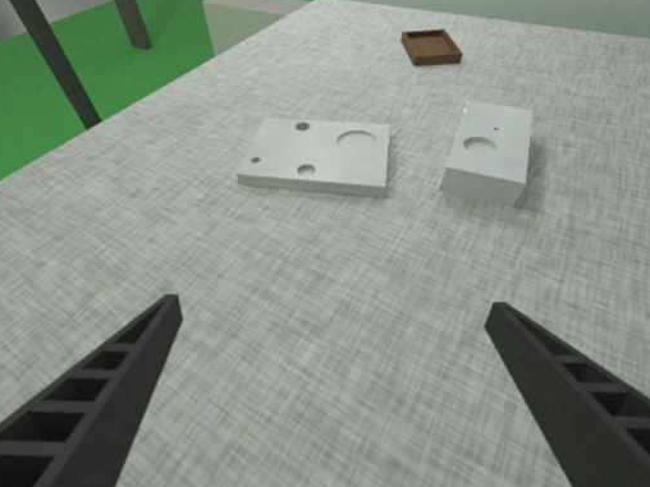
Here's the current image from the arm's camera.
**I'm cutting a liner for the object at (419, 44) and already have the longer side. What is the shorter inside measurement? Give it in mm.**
51mm

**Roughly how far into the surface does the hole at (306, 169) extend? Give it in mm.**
5mm

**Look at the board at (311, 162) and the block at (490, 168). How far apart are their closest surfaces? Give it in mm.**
45mm

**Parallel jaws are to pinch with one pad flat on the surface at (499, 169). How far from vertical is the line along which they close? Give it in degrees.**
0°

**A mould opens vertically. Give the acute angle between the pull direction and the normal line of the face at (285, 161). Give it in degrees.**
0°

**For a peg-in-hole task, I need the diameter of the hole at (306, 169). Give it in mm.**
17mm

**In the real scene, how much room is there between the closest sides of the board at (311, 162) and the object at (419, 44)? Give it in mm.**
161mm

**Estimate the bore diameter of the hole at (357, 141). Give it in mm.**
38mm

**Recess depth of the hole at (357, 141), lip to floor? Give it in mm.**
4mm

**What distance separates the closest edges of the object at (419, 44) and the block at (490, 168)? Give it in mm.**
138mm

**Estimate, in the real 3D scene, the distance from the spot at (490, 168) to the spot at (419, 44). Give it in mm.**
304mm

